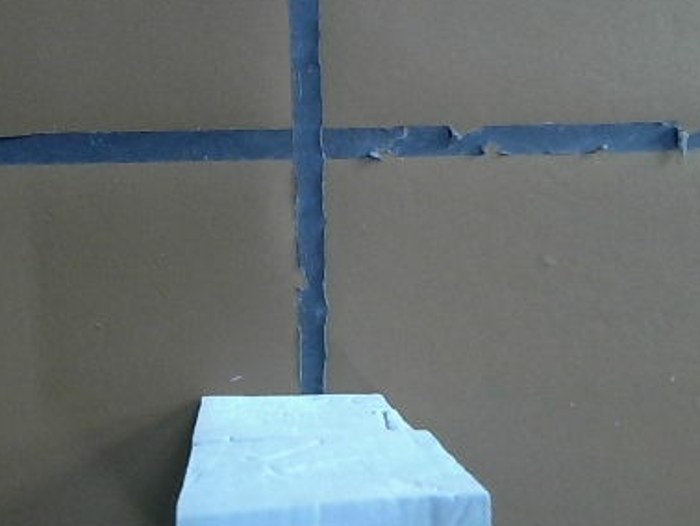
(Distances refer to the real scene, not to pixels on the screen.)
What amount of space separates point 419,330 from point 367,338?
1.8cm

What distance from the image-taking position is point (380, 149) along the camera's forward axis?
28.2 centimetres

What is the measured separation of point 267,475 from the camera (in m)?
0.188

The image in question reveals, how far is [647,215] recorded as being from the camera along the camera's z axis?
295 millimetres

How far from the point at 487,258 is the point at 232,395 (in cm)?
9.6

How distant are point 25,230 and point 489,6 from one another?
0.547 feet

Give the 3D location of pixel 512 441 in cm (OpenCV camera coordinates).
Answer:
(5.5, 6.0, 29.5)

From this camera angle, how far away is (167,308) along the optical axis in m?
0.277

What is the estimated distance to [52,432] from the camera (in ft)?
0.901

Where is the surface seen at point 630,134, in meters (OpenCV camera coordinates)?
(0.094, -0.043, 0.293)

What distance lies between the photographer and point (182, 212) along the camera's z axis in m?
0.275

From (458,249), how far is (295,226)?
5.5 cm

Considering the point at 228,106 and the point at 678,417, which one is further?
the point at 678,417

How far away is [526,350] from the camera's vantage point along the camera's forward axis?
0.961 feet

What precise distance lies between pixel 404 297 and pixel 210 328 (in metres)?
0.065

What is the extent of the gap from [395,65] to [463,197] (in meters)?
0.049

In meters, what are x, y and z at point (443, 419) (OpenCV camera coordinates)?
(0.031, 0.052, 0.291)

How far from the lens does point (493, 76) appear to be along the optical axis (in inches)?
11.22

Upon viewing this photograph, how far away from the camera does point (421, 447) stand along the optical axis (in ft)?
0.702

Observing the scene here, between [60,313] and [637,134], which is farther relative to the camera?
[637,134]

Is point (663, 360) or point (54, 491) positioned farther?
point (663, 360)
